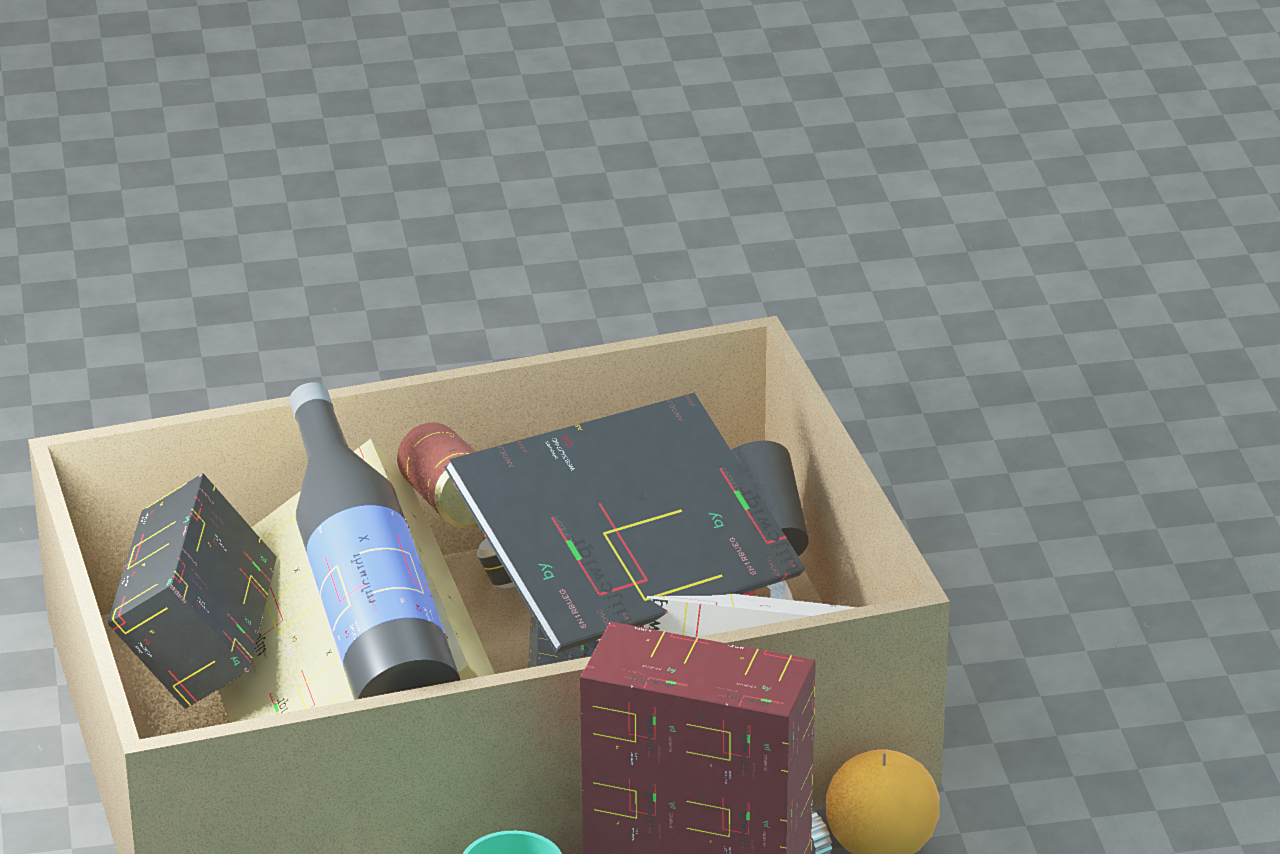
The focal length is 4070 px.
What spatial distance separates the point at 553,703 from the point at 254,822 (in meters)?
0.23

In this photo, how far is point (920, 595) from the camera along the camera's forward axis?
2.95 metres

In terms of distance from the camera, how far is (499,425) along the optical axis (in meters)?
3.21

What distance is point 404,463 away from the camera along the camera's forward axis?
3.12m

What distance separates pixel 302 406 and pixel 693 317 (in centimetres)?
60.5

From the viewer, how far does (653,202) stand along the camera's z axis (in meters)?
3.72

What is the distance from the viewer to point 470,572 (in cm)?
324.2

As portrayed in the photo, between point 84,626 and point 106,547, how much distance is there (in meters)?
0.25

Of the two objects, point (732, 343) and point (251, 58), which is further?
point (251, 58)

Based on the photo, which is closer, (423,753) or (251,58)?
(423,753)

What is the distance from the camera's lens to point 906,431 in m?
3.41

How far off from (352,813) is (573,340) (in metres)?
0.76

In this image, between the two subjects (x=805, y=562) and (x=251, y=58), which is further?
(x=251, y=58)

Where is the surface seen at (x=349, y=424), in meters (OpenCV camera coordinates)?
(-0.226, -0.002, 3.167)

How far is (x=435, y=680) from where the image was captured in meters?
2.86

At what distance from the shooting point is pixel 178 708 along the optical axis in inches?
121.97

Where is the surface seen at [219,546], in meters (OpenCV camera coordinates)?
(-0.313, 0.089, 3.028)
